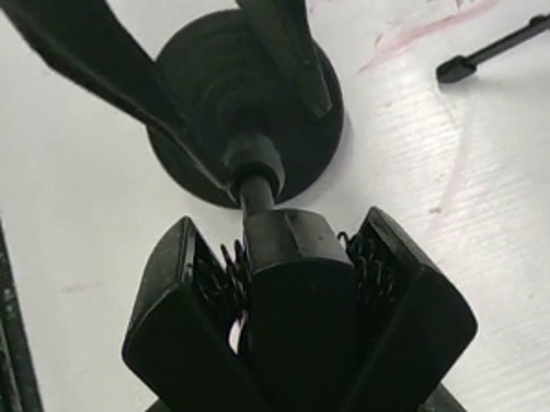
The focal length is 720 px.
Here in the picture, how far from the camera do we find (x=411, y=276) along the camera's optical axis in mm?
111

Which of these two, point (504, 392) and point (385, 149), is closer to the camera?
point (504, 392)

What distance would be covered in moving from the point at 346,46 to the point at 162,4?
0.426 ft

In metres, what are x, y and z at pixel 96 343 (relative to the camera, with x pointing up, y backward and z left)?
(-0.085, -0.451, 0.110)

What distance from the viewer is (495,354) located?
383 mm

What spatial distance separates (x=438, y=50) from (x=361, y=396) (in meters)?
0.359

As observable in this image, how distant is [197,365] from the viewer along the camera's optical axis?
108mm

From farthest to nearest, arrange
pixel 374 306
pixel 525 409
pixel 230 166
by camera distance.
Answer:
pixel 525 409 → pixel 230 166 → pixel 374 306

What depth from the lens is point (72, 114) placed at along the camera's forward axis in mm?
498

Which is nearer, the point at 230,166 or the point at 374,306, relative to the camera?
the point at 374,306

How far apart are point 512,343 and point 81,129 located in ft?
0.999

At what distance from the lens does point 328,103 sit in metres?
0.275

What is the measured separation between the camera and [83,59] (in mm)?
210

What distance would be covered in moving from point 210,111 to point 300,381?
21.4 centimetres

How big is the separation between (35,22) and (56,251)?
1.001ft

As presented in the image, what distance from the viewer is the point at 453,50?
17.12 inches

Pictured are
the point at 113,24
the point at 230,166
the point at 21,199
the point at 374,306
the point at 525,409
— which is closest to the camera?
the point at 374,306

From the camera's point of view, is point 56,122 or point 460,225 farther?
point 56,122

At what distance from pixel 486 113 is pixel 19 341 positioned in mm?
323

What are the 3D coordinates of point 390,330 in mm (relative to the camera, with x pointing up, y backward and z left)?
(-19, -111, -18)

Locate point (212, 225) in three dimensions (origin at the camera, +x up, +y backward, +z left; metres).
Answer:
(-0.013, -0.449, 0.037)

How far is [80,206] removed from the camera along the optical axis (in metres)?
0.479

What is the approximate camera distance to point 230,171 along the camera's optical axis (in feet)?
0.913
